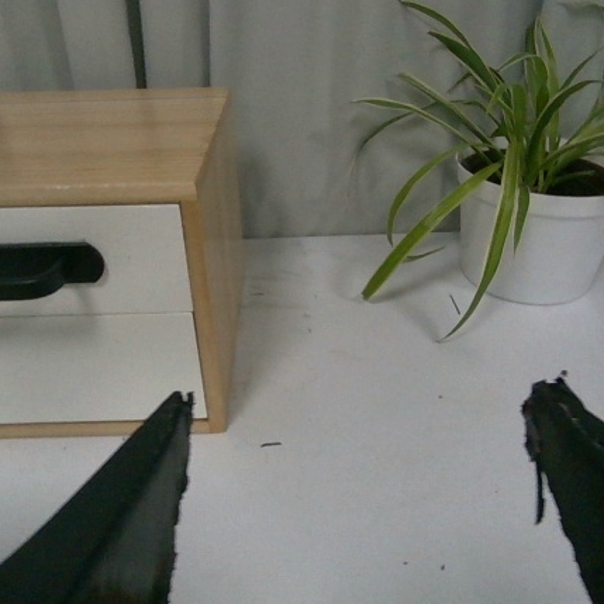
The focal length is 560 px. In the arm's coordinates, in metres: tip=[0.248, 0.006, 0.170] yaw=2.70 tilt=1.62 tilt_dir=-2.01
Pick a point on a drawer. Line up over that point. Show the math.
Drawer: at (52, 368)
Where the gripper would land: below the picture
Gap right in the picture ≈ -0.181 m
Gap up in the picture ≈ 0.241 m
Picture right, in the arm's axes = (cos(yaw), sin(yaw)) = (cos(2.70), sin(2.70)) = (-0.904, 0.427)
Picture up, in the arm's axes = (-sin(yaw), cos(yaw)) = (-0.427, -0.904)
Move = gap right × picture right + gap up × picture up = -0.181 × (-0.904, 0.427) + 0.241 × (-0.427, -0.904) = (0.061, -0.295) m
Goal = tip + move = (0.248, 0.006) + (0.061, -0.295) = (0.309, -0.289) m
Distance to move = √(0.061² + (-0.295)²) = 0.301 m
Lined up before moving (within 0.02 m)? 0.301 ≥ 0.02, so no
